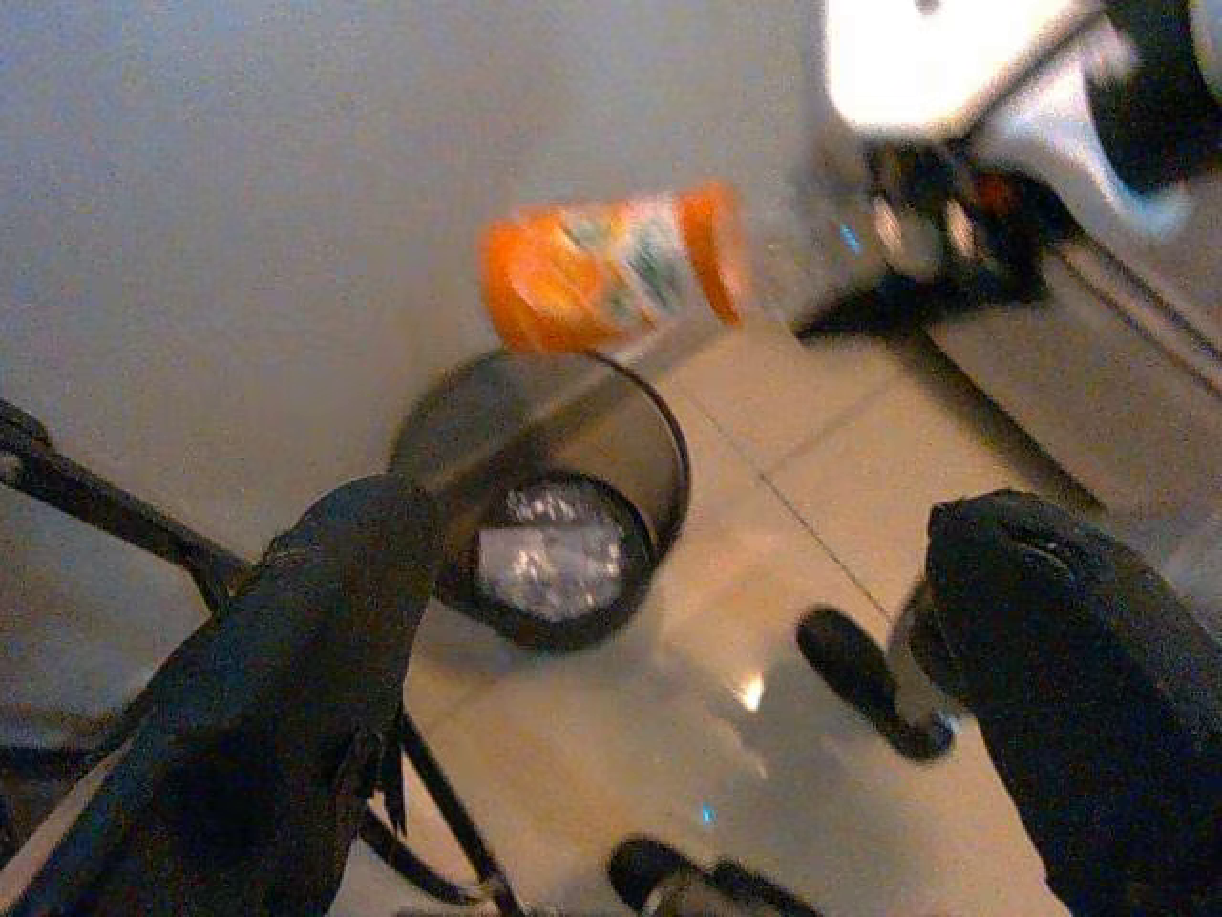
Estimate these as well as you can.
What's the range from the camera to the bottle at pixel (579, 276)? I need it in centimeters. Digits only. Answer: 28.0
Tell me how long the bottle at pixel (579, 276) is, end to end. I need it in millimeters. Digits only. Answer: 99
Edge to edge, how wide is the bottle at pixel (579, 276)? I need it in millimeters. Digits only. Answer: 52
